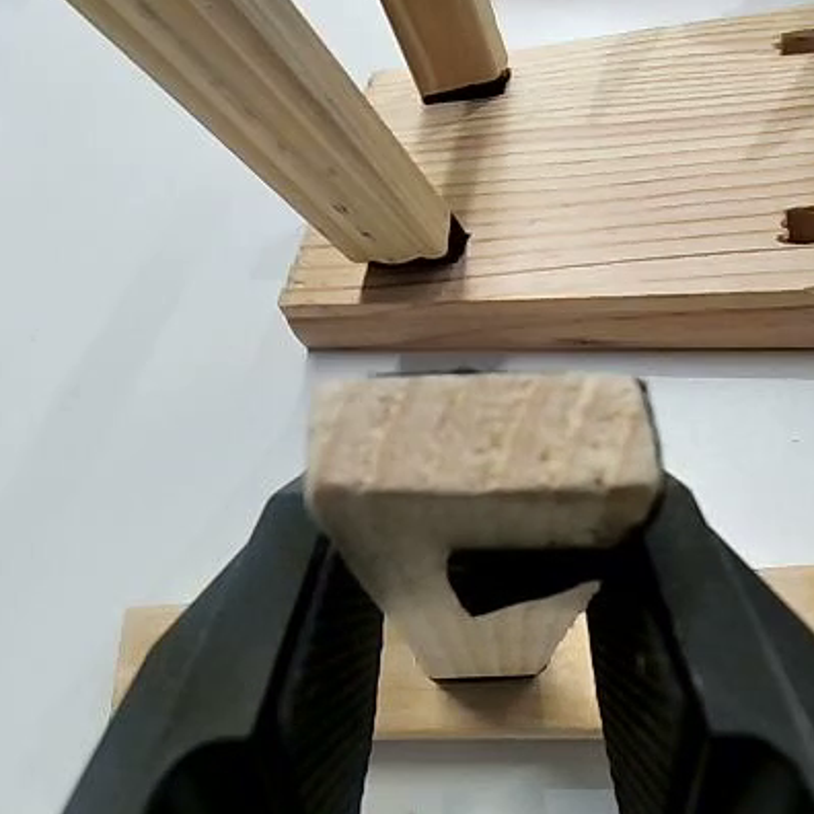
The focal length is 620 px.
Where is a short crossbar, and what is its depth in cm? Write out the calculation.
Location: (482, 482)
Endpoints: (322, 531), (645, 520)
Span in the image = √((645 - 322)² + (531 - 520)²) = 323 px
Actual span ≈ 3.1 cm
Depth = focal length · actual span / span in the image = 620 · 3.1 / 323 = 6.0 cm
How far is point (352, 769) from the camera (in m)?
0.07
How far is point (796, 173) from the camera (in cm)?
19.1
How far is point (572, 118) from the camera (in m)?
0.23
